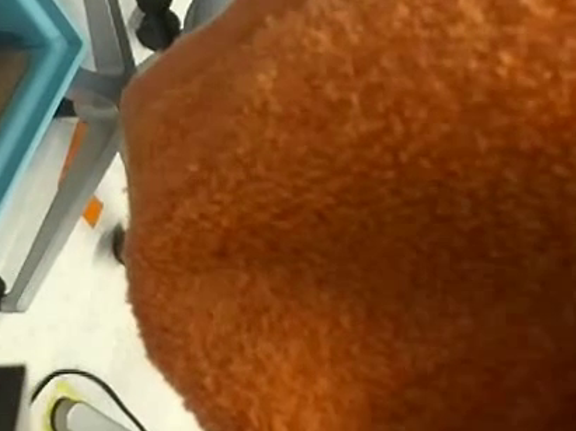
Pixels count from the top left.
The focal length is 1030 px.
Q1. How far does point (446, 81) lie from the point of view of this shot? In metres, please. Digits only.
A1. 0.121

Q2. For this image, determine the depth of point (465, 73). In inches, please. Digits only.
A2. 4.7

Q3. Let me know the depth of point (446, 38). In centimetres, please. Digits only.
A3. 12.2

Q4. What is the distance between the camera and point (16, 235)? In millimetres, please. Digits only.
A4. 1239

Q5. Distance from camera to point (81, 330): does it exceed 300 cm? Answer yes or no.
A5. No.

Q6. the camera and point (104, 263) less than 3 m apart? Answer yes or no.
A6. Yes.

